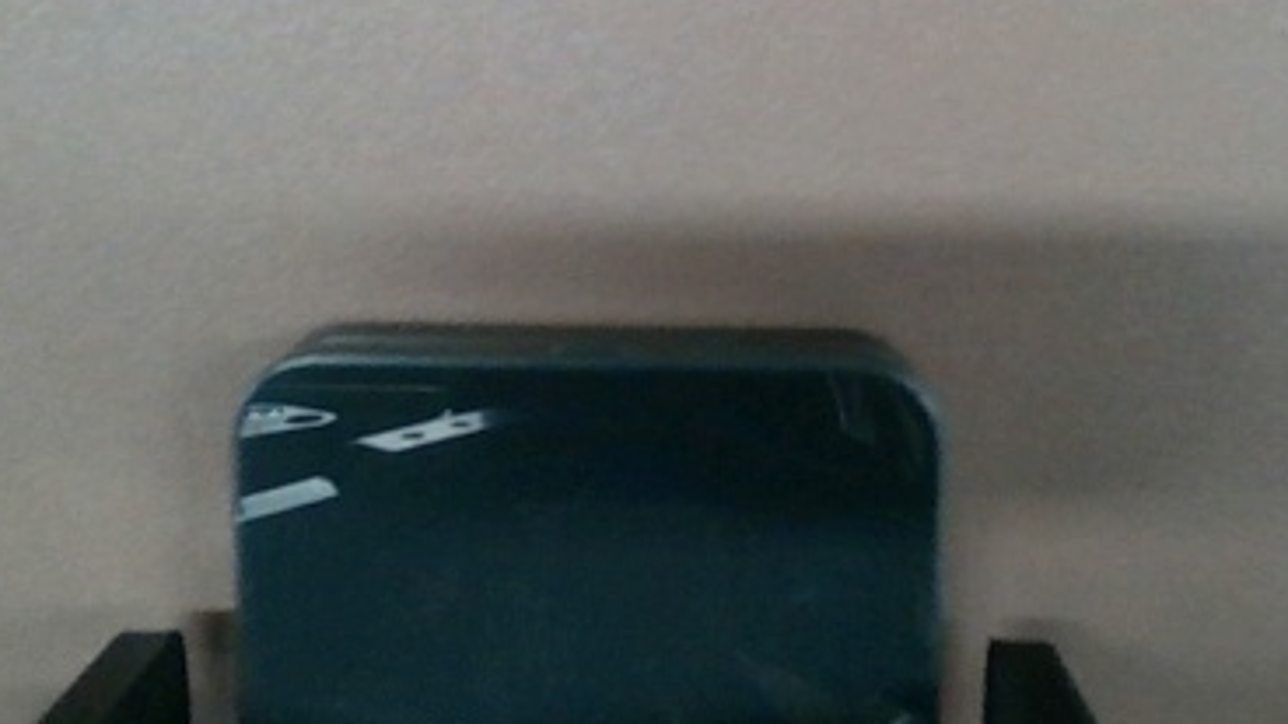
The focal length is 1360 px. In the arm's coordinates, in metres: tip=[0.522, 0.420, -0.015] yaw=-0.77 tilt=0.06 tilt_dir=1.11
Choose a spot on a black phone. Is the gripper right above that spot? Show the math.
Black phone: pixel (586, 687)
Where the gripper would land: (598, 673)
Error right in the picture ≈ 0.000 m
Error up in the picture ≈ 0.008 m
Picture right, in the arm's axes = (cos(yaw), sin(yaw)) = (cos(-0.77), sin(-0.77)) = (0.718, -0.696)
Picture up, in the arm's axes = (-sin(yaw), cos(yaw)) = (0.696, 0.718)
Move = error right × picture right + error up × picture up = 0.000 × (0.718, -0.696) + 0.008 × (0.696, 0.718) = (0.006, 0.006) m
Goal = tip + move = (0.522, 0.420) + (0.006, 0.006) = (0.528, 0.426) m
Length of the move = √(0.006² + 0.006²) = 0.008 m
Lined up (within 0.02 m)? 0.008 < 0.02, so yes
